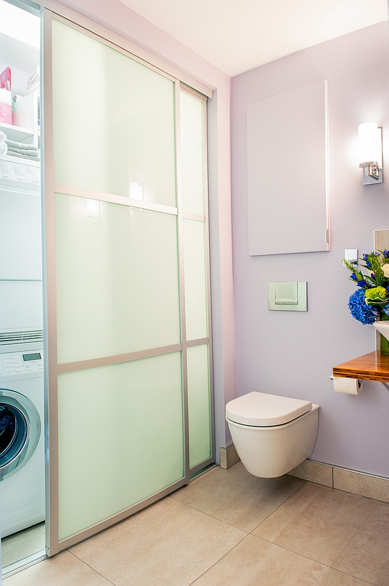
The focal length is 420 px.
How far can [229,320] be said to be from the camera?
2711 mm

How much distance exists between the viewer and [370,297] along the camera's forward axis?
76.6 inches

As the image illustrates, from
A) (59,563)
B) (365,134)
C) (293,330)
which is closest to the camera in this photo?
(59,563)

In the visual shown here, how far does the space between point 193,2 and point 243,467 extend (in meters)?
2.56

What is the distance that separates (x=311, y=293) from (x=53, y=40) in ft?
5.84

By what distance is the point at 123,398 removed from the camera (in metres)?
2.08

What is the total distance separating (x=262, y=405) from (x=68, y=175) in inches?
59.8

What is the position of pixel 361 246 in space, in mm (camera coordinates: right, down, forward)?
(889, -249, 2248)

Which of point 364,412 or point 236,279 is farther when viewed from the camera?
point 236,279

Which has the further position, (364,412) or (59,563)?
(364,412)

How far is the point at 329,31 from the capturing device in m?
2.25

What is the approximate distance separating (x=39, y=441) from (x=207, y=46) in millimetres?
2269

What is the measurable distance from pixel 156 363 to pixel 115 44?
1.60 meters

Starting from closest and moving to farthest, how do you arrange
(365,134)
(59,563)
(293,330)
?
(59,563) → (365,134) → (293,330)

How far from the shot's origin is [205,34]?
2271 millimetres

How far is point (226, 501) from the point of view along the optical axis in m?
2.23

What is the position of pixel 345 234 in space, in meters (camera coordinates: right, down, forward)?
(0.82, -0.32, 2.29)

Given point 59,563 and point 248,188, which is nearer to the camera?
point 59,563

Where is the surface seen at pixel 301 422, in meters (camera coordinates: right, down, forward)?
(0.56, 0.68, 2.22)

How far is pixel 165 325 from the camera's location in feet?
7.64

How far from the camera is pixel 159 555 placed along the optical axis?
178 cm

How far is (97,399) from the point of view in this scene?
1.95 meters

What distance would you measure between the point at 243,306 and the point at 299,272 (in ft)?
1.44
